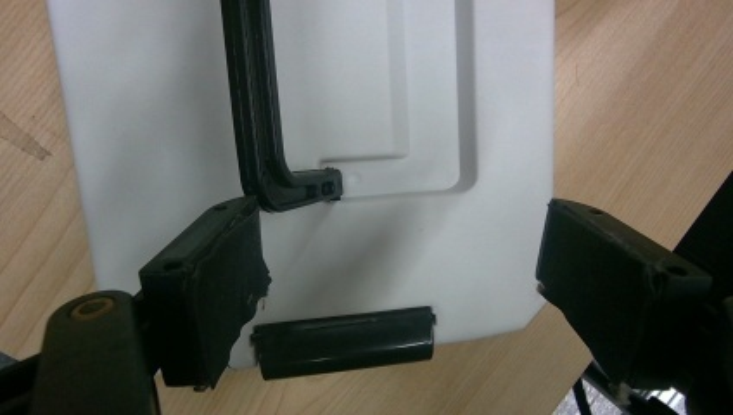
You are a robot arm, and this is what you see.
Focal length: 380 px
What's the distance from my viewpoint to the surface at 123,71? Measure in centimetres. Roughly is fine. Approximately 12 cm.
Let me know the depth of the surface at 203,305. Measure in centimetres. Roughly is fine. 7 cm.
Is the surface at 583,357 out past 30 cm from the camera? No.
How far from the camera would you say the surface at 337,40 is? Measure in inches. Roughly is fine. Depth: 5 in.
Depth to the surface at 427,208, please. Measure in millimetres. 144 mm, roughly.
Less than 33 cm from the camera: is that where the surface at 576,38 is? Yes.
